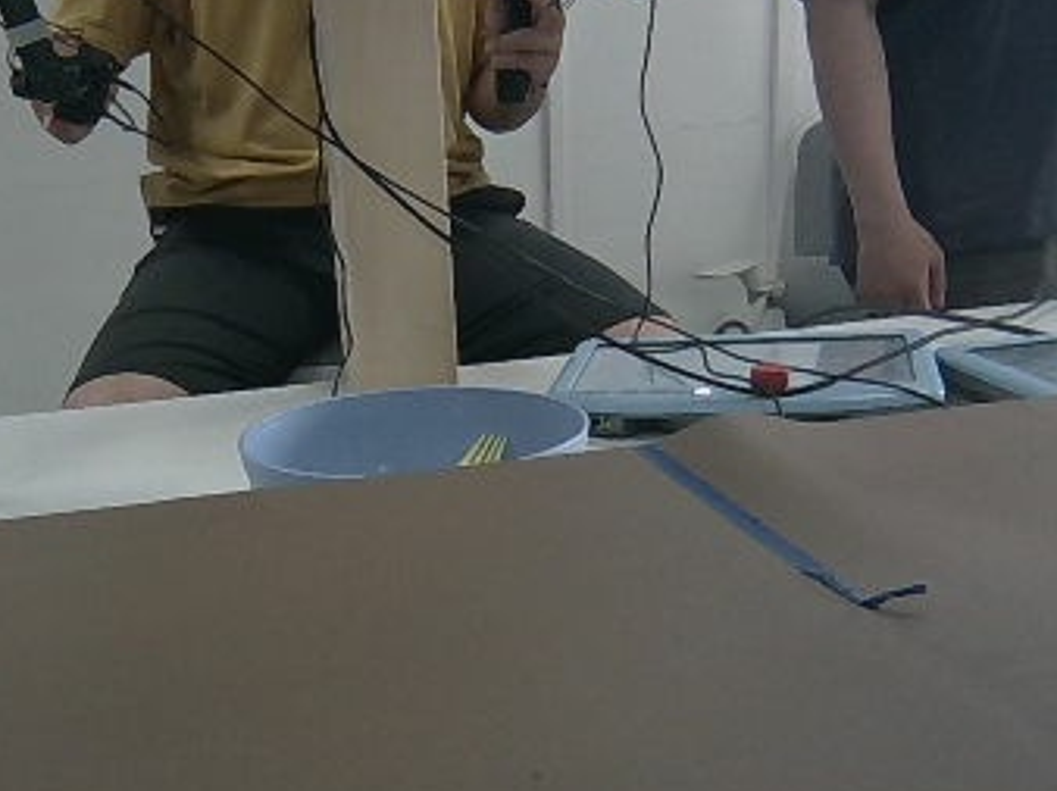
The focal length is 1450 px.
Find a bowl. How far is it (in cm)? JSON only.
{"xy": [351, 436], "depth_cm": 89.1}
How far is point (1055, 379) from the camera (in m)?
1.08
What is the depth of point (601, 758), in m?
0.42
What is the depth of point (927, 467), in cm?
65.8
